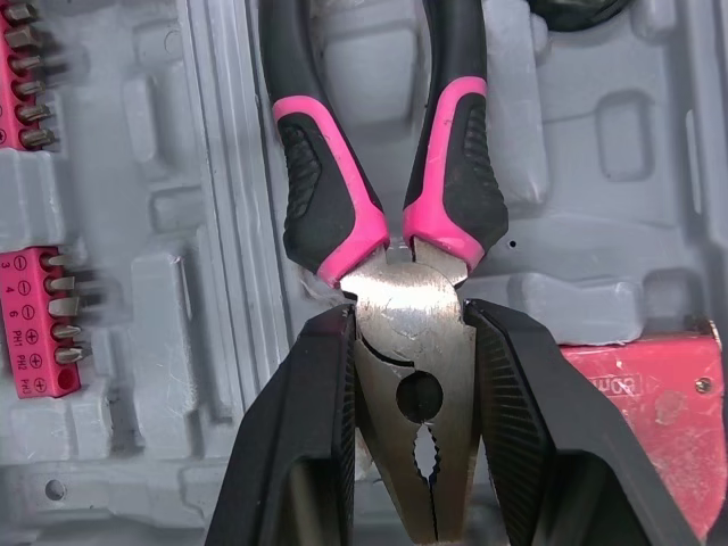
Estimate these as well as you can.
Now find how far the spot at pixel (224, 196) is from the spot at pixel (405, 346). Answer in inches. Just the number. 2.8
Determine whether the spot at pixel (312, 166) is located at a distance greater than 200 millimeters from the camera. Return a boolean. False
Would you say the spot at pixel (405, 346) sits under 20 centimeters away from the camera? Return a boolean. True
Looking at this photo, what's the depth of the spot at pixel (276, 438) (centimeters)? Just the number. 6.1
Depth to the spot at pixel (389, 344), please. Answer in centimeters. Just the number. 8.9
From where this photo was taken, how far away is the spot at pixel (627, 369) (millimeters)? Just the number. 112
